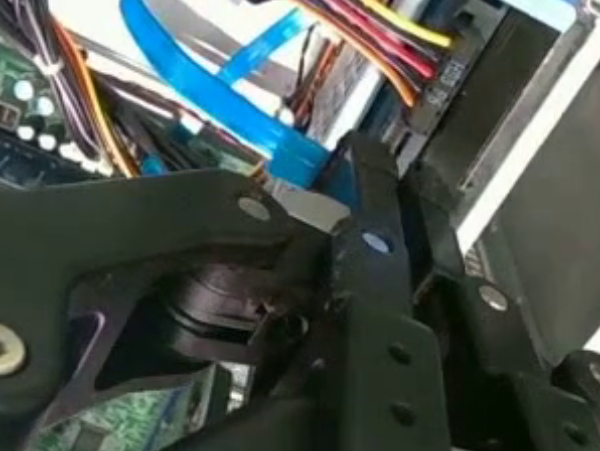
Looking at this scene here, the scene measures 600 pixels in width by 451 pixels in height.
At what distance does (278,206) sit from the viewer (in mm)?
120

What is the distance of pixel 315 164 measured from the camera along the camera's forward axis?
0.160 meters

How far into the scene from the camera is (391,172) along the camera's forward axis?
0.493 feet

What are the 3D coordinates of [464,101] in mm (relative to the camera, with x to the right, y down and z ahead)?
(38, -28, 181)

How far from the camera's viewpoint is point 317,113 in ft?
0.809

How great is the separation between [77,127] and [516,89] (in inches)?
6.47

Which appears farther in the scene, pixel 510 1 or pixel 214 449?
pixel 510 1

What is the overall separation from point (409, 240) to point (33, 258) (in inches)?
2.99

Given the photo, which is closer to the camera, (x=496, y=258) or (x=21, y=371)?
(x=21, y=371)

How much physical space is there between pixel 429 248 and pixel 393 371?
0.051 meters

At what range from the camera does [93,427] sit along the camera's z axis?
1.386ft

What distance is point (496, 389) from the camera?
10.6 centimetres

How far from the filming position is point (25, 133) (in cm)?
33.1

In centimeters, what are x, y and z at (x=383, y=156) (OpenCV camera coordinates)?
(1.6, -1.3, 15.5)

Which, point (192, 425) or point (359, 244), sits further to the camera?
point (192, 425)

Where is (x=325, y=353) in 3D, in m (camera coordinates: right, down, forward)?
(0.003, 0.015, 0.095)

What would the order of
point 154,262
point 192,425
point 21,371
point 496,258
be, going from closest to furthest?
point 21,371 → point 154,262 → point 496,258 → point 192,425

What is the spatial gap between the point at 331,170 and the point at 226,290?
1.96 inches

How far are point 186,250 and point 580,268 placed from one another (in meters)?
0.188

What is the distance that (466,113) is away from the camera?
0.183 m

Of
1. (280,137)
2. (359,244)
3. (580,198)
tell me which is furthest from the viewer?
(580,198)

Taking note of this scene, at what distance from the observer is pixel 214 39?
0.336 meters
